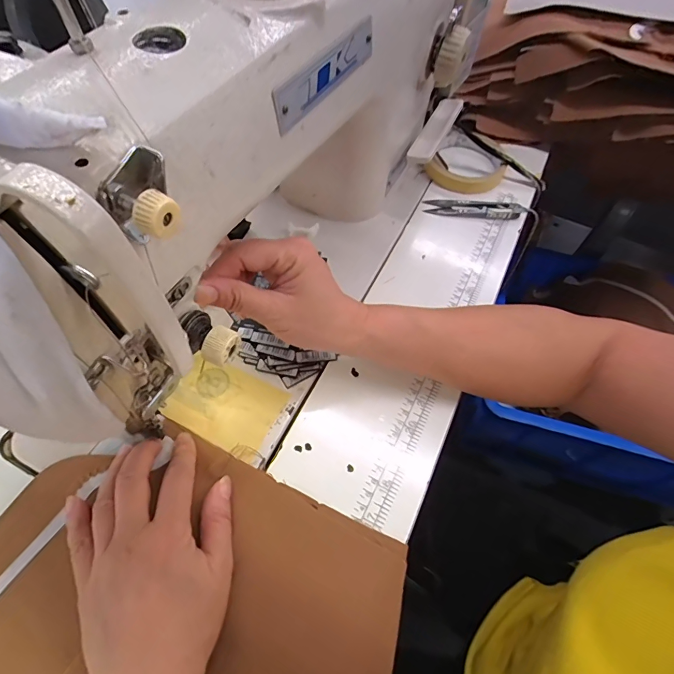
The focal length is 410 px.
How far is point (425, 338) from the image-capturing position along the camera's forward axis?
29.2 centimetres

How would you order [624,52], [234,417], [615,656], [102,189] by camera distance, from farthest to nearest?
[624,52] > [234,417] > [615,656] > [102,189]

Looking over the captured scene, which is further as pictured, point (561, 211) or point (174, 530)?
point (561, 211)

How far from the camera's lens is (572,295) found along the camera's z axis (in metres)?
0.745

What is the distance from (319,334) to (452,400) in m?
0.129

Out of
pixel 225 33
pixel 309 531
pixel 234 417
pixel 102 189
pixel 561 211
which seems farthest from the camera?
pixel 561 211

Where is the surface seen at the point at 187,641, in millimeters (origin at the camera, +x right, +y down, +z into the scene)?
(-78, 159, 215)

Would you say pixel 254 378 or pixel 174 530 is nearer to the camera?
pixel 174 530

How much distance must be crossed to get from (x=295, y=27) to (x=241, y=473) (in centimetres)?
26.8

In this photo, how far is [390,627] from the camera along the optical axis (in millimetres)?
260

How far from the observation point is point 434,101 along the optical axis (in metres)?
0.435

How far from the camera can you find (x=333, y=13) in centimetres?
21.6

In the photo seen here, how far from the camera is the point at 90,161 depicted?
0.135 m

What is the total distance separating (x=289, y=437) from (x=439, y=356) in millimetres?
128

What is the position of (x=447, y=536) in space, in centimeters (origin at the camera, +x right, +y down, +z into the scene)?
(11.9, 21.5, 44.4)

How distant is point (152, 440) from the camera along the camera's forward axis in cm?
29.0

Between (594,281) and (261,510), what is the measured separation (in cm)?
70.0

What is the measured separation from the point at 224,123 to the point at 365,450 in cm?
23.3

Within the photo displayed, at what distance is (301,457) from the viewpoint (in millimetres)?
306

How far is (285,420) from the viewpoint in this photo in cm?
32.0

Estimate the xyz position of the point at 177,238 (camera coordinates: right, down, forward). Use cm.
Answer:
(-6.8, -4.2, 17.6)

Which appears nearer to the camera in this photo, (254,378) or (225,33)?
(225,33)

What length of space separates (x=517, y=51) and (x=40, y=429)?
557 mm
